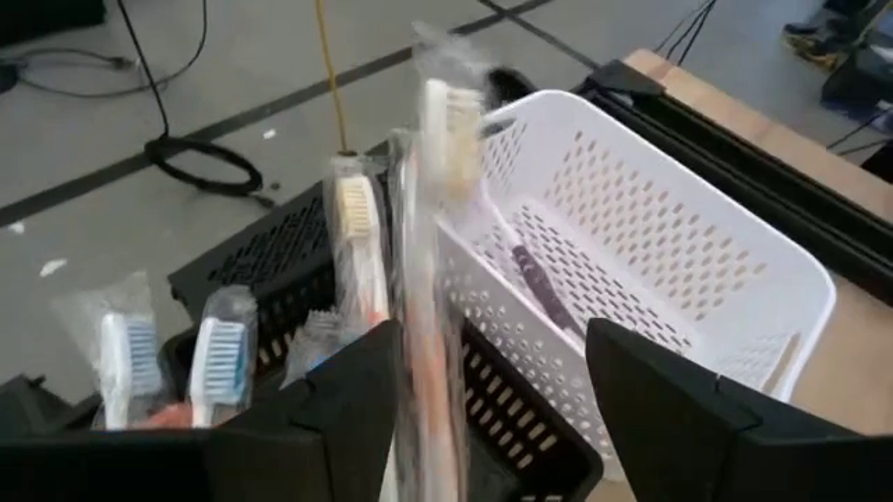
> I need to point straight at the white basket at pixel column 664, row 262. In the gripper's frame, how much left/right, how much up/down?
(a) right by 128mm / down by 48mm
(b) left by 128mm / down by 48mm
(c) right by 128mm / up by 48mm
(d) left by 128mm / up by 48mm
(a)
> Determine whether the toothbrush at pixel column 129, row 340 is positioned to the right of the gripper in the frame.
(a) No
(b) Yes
(a)
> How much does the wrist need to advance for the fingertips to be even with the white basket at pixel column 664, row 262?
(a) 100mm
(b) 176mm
(b)
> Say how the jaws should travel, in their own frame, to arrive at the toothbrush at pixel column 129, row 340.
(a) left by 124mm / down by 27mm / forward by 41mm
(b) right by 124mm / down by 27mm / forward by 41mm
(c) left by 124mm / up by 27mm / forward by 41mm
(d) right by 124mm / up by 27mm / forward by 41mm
(a)
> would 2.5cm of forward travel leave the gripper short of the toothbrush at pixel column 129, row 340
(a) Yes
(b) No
(a)
